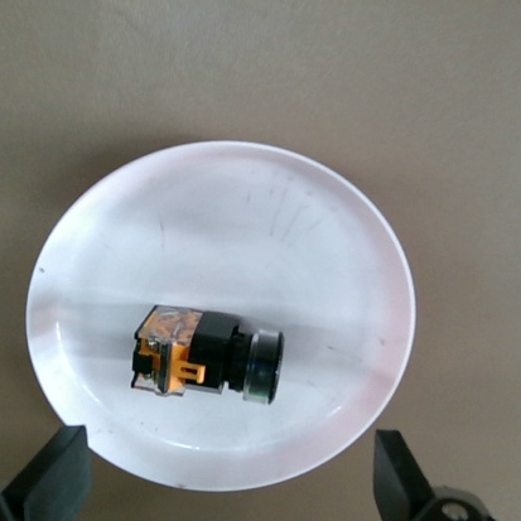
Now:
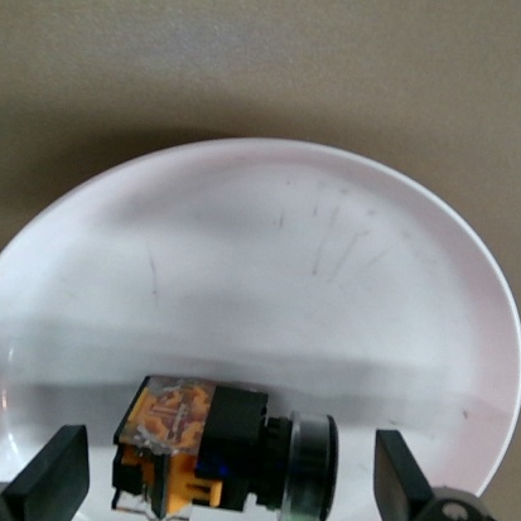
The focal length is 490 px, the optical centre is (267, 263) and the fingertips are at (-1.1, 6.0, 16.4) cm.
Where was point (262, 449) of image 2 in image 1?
[232, 347]
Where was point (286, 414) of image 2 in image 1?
[250, 332]
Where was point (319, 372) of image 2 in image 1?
[275, 307]
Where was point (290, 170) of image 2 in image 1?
[254, 163]
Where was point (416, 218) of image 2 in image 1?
[338, 197]
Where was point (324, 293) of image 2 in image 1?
[278, 249]
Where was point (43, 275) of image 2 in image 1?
[88, 231]
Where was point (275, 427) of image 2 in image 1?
[241, 336]
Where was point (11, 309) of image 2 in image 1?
[68, 253]
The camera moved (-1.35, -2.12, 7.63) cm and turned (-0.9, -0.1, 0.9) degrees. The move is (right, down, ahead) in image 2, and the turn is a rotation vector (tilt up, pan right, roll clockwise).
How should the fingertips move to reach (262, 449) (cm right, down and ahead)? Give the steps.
Match in image 1: (232, 347)
Lens distortion: small
Without the rotation = (232, 347) rotated by (0.9, 0.1, -0.9) degrees = (234, 340)
Disparity in y = 340 - 449 = -109 px
Pixels from centre = 340 - 263 = 77 px
Depth = (focal length * move down - pixels from centre * move ahead) / disparity = (490 * (-2.12) - 77 * 7.63) / (-109) = (-1038.8 - 587.51) / (-109) = -1626.31 / (-109) = 14.9 cm
Right of the camera = (x - centre x) * depth / focal length = (262 - 267) * 14.9 / 490 = -0.2 cm
Down from the camera = (y - centre y) * depth / focal length = (449 - 263) * 14.9 / 490 = 5.7 cm
From the fingertips = (right, down, depth) - fingertips = (-0.2, 5.7, 14.9) - (-1.1, 6.0, 16.4) = (0.9, -0.3, -1.5) cm
Between the fingers? yes
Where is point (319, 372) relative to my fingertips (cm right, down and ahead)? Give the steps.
Match in image 1: (275, 307)
Lens distortion: small
Without the rotation = (275, 307) rotated by (0.9, 0.1, -0.9) degrees = (276, 299)
Disparity in y = 299 - 372 = -73 px
Pixels from centre = 299 - 263 = 36 px
Depth = (focal length * move down - pixels from centre * move ahead) / disparity = (490 * (-2.12) - 36 * 7.63) / (-73) = (-1038.8 - 274.68) / (-73) = -1313.48 / (-73) = 18.0 cm
Right of the camera = (x - centre x) * depth / focal length = (319 - 267) * 18.0 / 490 = 1.9 cm
Down from the camera = (y - centre y) * depth / focal length = (372 - 263) * 18.0 / 490 = 4.0 cm
From the fingertips = (right, down, depth) - fingertips = (1.9, 4.0, 18.0) - (-1.1, 6.0, 16.4) = (3.0, -2.0, 1.6) cm
Between the fingers? no
